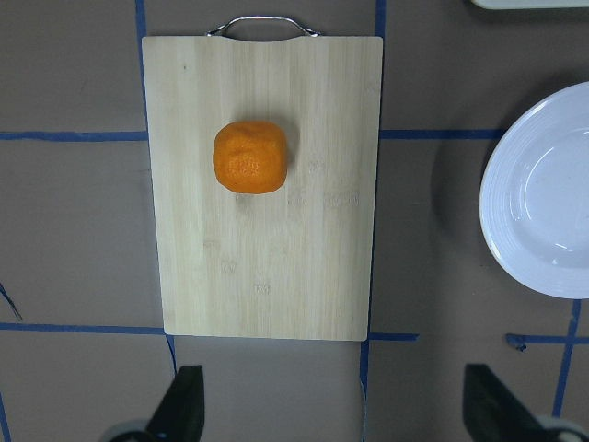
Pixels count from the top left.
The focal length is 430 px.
Q1. what depth is the orange at
I need it in inches.
A1. 15.3 inches

Q2. Across, is the orange bigger than 1.6 inches? True or false?
A2. true

